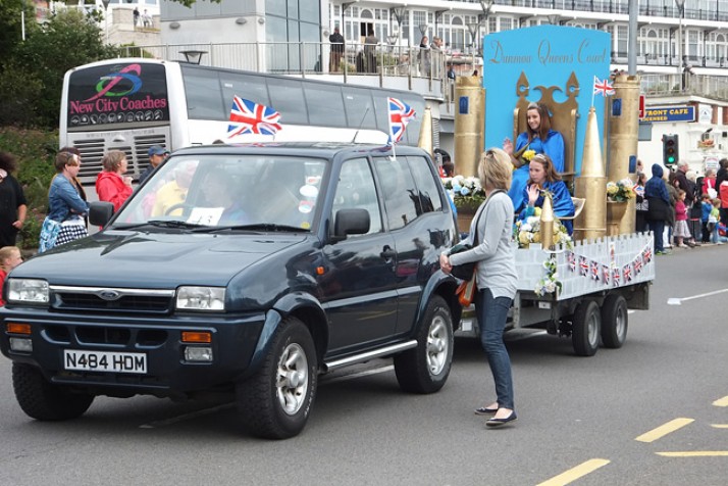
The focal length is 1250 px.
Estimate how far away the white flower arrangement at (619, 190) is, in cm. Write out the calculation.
Edge pixels: (606, 192), (635, 192)
Physical size ≈ 32.8 cm
Apparent size = 635 − 606 = 29 px
Depth = focal length × physical size ÷ apparent size = 1250 × 32.8 ÷ 29 = 1413.8 cm
